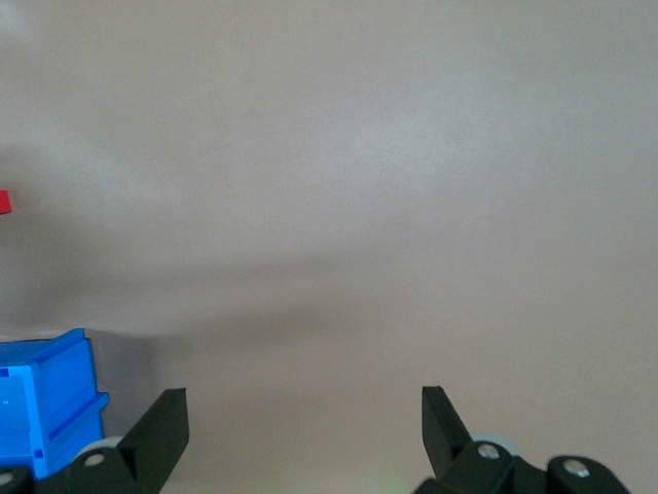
Quick check: how far is the red cube at column 4, row 203 from the surface at column 402, row 478?
(a) 0.224 metres (b) 0.800 metres (c) 0.423 metres
b
From the viewpoint of this shot, is the red cube at column 4, row 203 under 0.3 metres away?
(a) No (b) Yes
a
From this vantage point, how far off is the surface at column 334, row 262?
(a) 0.636 metres (b) 0.233 metres (c) 1.051 metres (d) 0.385 metres
a
Of the two, the surface at column 338, row 70 and the surface at column 402, row 478, which is closest to the camera?
(a) the surface at column 402, row 478 (b) the surface at column 338, row 70
b
The surface at column 305, row 189 or the surface at column 432, row 420: which one is nearer the camera?
(a) the surface at column 305, row 189 (b) the surface at column 432, row 420
b
depth of the surface at column 607, row 112
(a) 0.287 metres (b) 0.590 metres (c) 0.139 metres
b
In this picture, how far from the camera is the surface at column 638, row 389?
(a) 1.459 metres (b) 2.188 metres (c) 0.648 metres (d) 0.972 metres
c
